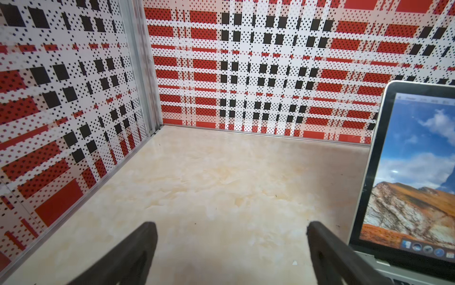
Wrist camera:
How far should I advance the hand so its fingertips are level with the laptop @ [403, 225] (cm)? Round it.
7 cm
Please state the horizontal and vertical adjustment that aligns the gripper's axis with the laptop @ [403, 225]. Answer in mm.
right by 211 mm, then down by 85 mm
